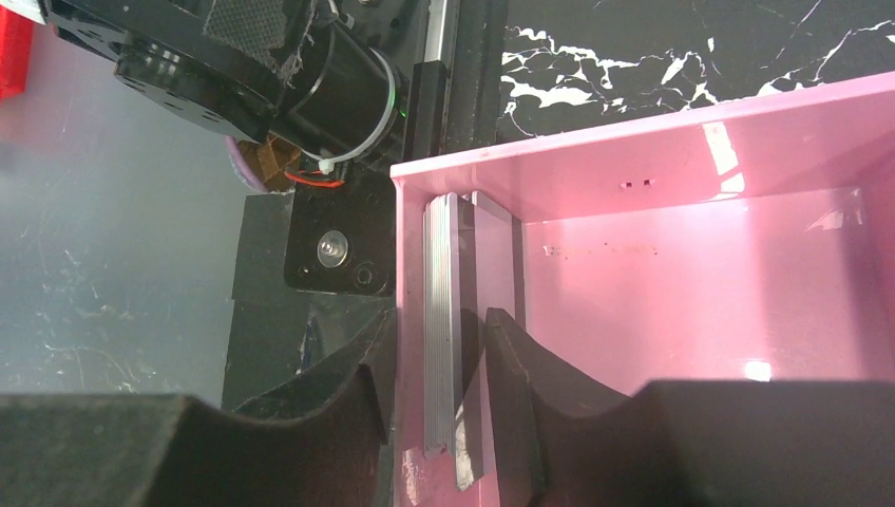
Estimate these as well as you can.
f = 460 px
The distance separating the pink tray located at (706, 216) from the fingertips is 115 mm.
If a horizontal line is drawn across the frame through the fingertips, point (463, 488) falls below it.
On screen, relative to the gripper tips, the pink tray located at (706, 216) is higher.
